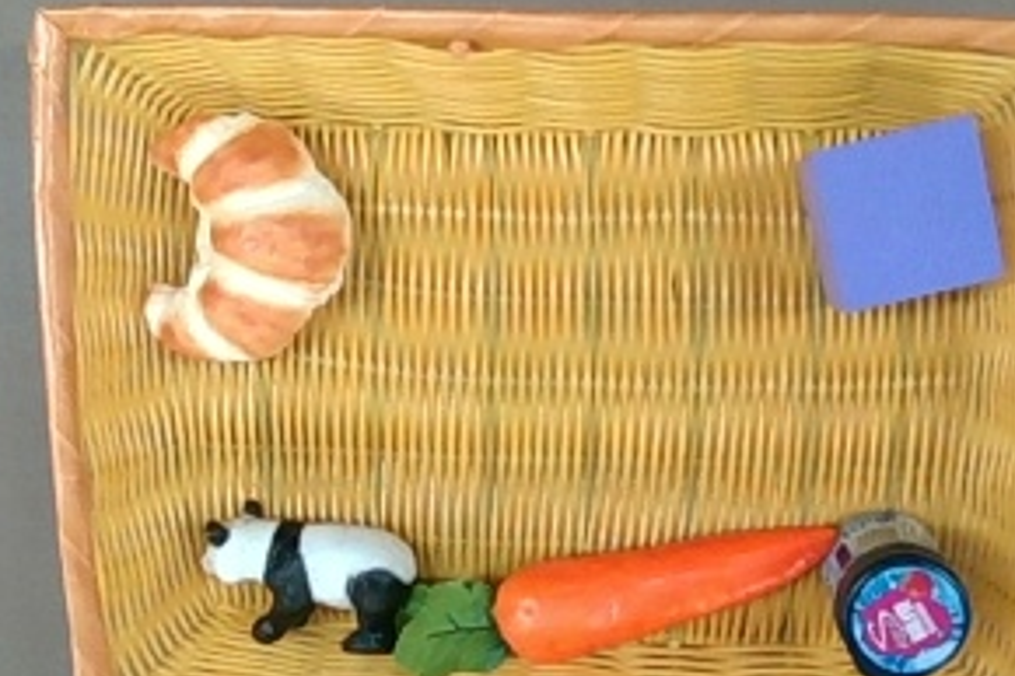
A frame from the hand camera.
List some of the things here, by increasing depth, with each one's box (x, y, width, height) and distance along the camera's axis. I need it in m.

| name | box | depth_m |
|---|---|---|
| blue block | [802, 116, 202, 196] | 0.495 |
| toy croissant | [144, 112, 210, 249] | 0.523 |
| orange toy carrot | [494, 525, 342, 137] | 0.553 |
| toy panda | [203, 501, 217, 154] | 0.554 |

